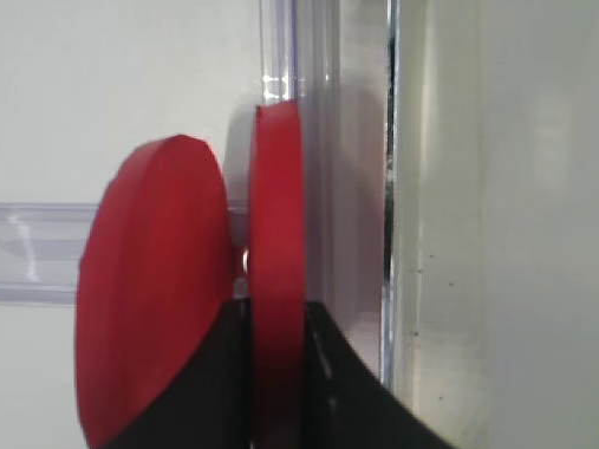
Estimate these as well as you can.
(1) which is deeper the surface at <418, 440> or the surface at <431, 199>
A: the surface at <418, 440>
B: the surface at <431, 199>
Solution: B: the surface at <431, 199>
(2) Distance of the surface at <142, 12> from the lens?
A: 16.6 cm
B: 30.4 cm
Solution: A: 16.6 cm
(3) how far away is the surface at <398, 188> from the surface at <480, 4>
A: 5.4 cm
B: 10.0 cm
C: 18.4 cm
Solution: A: 5.4 cm
(4) Estimate the distance that separates the surface at <431, 199> and the surface at <232, 122>.
A: 6.3 cm
B: 1.4 cm
C: 0.7 cm
D: 3.0 cm
Solution: A: 6.3 cm
(5) Estimate the camera's range to the surface at <375, 157>.
A: 25.4 cm
B: 16.8 cm
C: 11.1 cm
D: 7.4 cm
Solution: B: 16.8 cm
(6) What depth does the camera see the surface at <480, 4> at?
A: 3.4 cm
B: 7.2 cm
C: 15.4 cm
Solution: C: 15.4 cm
(7) Does the surface at <232, 122> fall at a range of less than 30 cm from the camera?
A: Yes
B: No
Solution: A: Yes
